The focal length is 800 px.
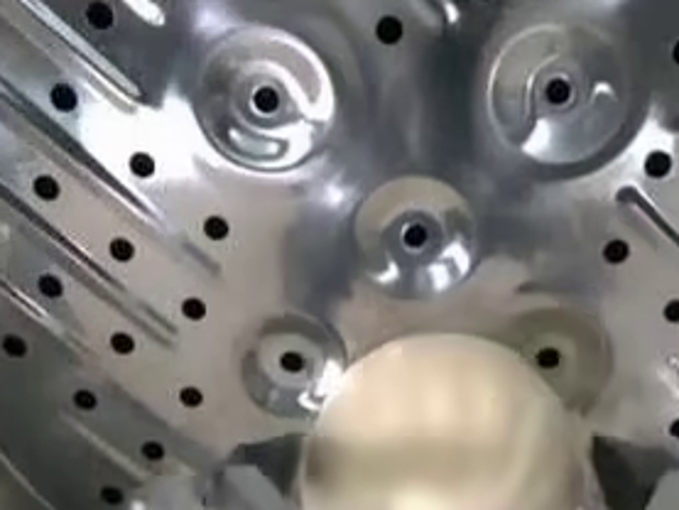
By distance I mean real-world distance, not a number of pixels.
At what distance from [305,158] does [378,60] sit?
3.2 cm

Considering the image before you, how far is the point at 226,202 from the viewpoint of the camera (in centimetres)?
21.7

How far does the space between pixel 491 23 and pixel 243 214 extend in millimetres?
81

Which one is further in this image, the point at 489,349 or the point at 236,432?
the point at 236,432

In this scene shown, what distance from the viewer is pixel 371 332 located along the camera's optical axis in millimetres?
225

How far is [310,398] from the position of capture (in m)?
0.23

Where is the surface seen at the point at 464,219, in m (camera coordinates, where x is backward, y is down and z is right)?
(-0.211, -0.009, 0.033)

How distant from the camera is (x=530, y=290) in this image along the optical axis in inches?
8.48

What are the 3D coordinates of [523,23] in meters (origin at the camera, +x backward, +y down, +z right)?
(-0.192, -0.056, 0.045)

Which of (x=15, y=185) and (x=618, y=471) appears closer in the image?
(x=618, y=471)

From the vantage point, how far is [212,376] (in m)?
0.24

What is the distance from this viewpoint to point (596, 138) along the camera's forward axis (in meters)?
0.20

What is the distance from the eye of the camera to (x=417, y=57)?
0.20 metres

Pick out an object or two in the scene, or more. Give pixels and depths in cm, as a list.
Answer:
- baozi (437,422): 22.1 cm
- steamer floor (415,106): 20.2 cm

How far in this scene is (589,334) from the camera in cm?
21.7

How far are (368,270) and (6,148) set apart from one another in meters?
0.10

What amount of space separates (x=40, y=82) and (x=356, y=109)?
8.1cm

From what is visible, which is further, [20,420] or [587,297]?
[20,420]
